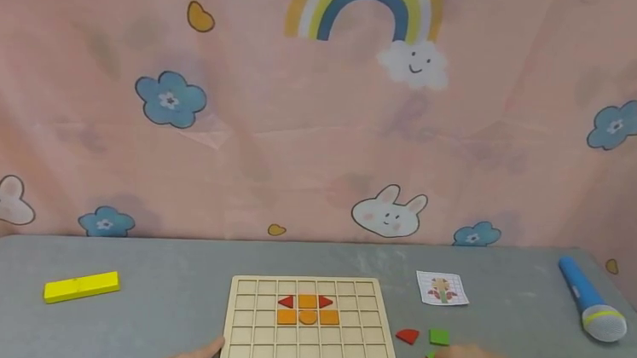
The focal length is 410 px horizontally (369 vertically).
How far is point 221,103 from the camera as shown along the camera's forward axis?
0.55 m

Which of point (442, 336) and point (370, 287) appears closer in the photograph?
point (442, 336)

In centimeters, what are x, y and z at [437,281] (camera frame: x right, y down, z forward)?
(19.0, 18.2, 63.7)

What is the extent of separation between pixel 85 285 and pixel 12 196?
0.20 m

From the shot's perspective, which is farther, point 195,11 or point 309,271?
point 309,271

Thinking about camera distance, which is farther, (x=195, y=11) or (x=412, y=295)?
(x=412, y=295)

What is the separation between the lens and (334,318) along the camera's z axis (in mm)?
555

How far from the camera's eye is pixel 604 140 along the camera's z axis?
2.001 ft

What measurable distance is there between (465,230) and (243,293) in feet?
1.32

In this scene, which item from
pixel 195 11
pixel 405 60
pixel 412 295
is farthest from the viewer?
pixel 412 295

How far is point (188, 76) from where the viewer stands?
20.76 inches

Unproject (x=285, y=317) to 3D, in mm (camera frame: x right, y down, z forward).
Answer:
(-46, 214, 551)

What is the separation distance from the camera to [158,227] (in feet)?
2.21

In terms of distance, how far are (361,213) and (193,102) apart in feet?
1.04

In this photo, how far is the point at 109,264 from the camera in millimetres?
616

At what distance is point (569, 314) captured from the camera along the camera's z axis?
0.59m

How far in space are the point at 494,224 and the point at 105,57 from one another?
63.8cm

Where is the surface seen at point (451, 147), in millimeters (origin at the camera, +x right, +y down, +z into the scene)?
(197, -49, 619)

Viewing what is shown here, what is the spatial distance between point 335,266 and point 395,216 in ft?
0.46

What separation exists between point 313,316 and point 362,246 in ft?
0.61

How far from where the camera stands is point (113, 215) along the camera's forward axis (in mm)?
663

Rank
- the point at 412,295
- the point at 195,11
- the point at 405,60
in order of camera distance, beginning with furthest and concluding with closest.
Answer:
the point at 412,295
the point at 405,60
the point at 195,11

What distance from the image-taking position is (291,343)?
20.34 inches
